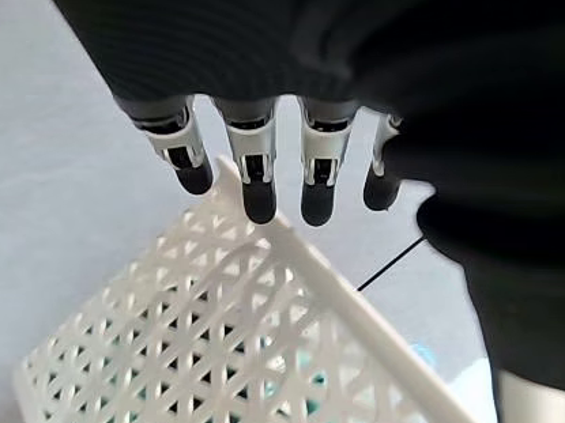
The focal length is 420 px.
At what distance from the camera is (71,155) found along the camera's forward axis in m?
0.647

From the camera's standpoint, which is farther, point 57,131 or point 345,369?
point 57,131

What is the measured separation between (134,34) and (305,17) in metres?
0.026

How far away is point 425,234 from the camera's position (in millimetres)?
64

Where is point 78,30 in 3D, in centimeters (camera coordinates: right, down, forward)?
(-3.1, -2.7, 6.9)

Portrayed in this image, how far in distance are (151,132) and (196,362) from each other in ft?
0.364

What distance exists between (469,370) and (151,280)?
1.561 feet

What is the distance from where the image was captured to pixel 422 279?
1.864 feet

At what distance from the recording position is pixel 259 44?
0.220 feet

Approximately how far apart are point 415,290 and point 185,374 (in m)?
0.445

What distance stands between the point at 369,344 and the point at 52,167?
625mm

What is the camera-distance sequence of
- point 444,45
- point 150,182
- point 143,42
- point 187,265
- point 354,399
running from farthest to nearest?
point 150,182
point 187,265
point 354,399
point 143,42
point 444,45

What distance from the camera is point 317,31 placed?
58mm

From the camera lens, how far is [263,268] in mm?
191

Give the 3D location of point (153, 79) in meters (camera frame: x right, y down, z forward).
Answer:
(-0.023, -0.023, 0.079)

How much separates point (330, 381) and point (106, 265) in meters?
0.513

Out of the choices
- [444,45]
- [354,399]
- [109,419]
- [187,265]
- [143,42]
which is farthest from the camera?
[187,265]

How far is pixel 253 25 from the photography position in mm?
63

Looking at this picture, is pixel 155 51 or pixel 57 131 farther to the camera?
pixel 57 131

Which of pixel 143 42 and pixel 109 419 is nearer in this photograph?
pixel 143 42

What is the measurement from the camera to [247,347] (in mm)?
177

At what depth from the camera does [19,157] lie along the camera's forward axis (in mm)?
646

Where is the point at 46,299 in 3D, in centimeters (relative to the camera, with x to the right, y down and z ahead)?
(-32.2, 12.2, 57.6)
